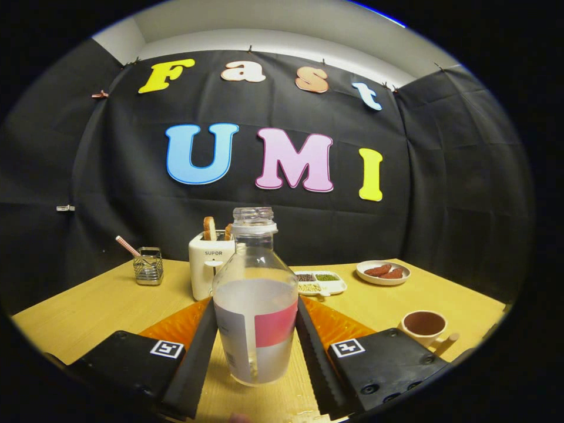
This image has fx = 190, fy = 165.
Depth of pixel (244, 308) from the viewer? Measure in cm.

Depth: 10.2 centimetres.

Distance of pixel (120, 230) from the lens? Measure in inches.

Roughly 22.3 inches from the viewpoint.

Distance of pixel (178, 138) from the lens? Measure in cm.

The camera is 64.0 centimetres from pixel (178, 138).

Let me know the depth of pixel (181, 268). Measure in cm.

Roughly 55.9 centimetres.

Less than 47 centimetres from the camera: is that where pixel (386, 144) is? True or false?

False

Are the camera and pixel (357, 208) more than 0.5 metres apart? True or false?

True

